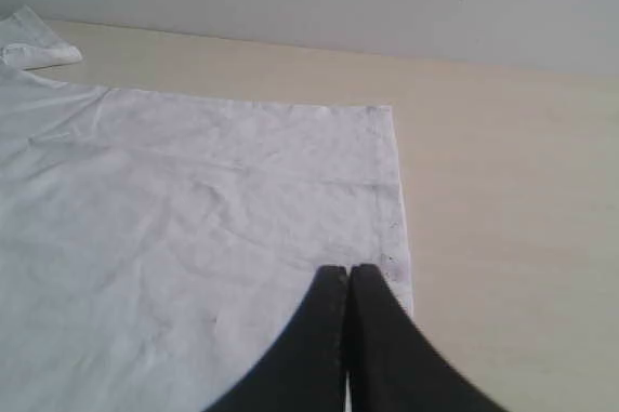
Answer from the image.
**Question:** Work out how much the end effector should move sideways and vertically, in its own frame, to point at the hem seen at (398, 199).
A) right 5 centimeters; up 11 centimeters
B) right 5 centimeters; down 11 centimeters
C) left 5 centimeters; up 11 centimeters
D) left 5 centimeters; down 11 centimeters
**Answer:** B) right 5 centimeters; down 11 centimeters

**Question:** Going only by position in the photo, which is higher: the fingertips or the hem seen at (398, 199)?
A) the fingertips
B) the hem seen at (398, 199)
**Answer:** B) the hem seen at (398, 199)

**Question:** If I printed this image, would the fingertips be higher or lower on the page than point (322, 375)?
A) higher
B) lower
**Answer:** A) higher

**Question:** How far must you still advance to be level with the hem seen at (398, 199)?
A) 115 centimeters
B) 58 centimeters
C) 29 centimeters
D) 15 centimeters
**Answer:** C) 29 centimeters

